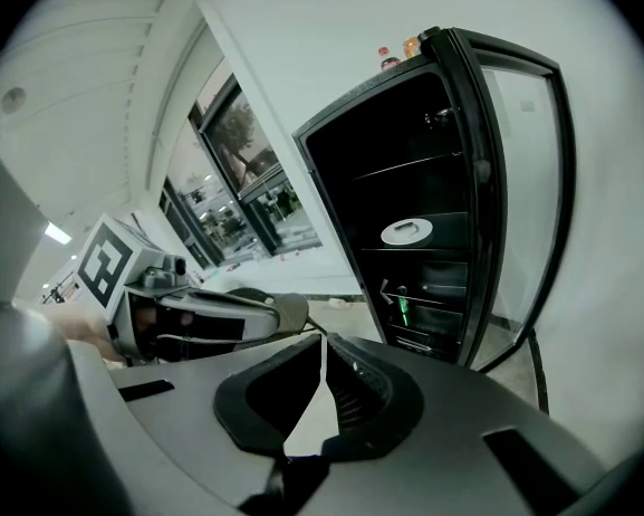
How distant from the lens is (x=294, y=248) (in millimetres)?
1566

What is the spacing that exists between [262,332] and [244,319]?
0.061 feet

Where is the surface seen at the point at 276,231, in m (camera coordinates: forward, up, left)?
(1.635, 0.260, 0.456)

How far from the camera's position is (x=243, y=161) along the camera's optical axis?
1.244 m

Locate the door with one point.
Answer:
(521, 191)

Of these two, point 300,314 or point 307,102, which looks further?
point 300,314

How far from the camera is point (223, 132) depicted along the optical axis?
3.726 feet

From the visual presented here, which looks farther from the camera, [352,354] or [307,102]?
[307,102]

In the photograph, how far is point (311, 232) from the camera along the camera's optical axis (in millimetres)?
1428

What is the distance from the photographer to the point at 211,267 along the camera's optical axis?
9.440 ft

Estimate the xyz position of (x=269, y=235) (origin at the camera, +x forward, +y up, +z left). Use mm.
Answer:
(1678, 233, 538)

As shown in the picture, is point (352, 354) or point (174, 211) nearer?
point (352, 354)

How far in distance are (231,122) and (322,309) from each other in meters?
1.707

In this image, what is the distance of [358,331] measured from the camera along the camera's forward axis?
3.308 ft

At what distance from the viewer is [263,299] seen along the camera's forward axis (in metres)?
1.009

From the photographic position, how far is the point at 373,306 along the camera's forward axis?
590 millimetres

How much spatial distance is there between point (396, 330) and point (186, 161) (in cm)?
254.3

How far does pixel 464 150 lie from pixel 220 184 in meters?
1.944
